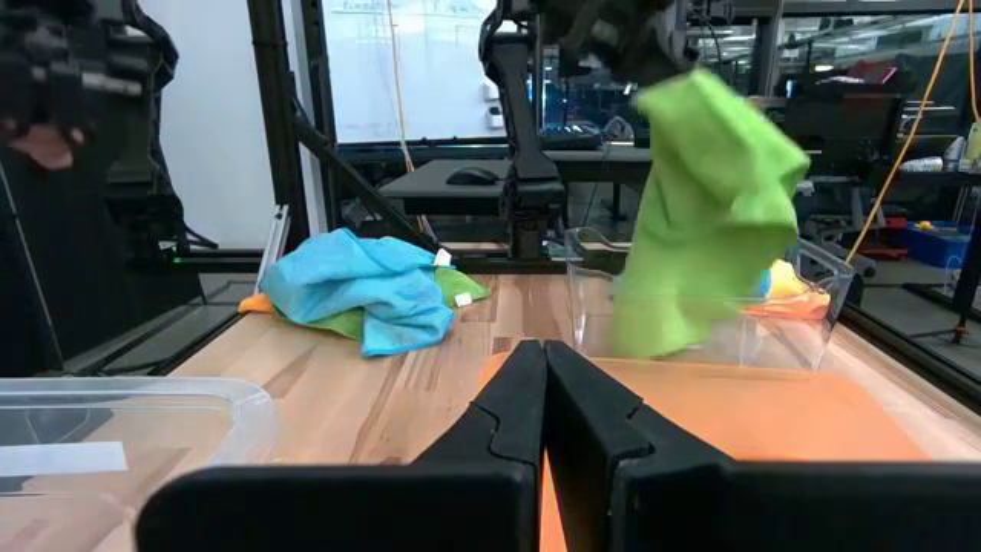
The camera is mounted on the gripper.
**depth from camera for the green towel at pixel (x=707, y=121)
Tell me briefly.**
The green towel at pixel (x=707, y=121) appears at a camera distance of 14.0 inches.

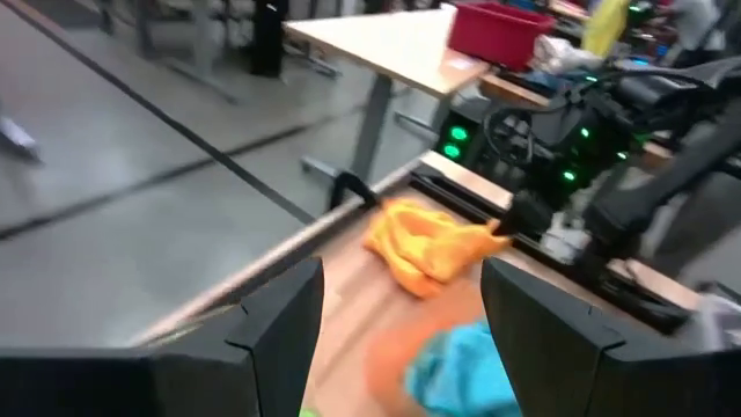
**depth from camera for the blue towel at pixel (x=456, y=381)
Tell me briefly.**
The blue towel at pixel (x=456, y=381) appears at a camera distance of 13.5 inches.

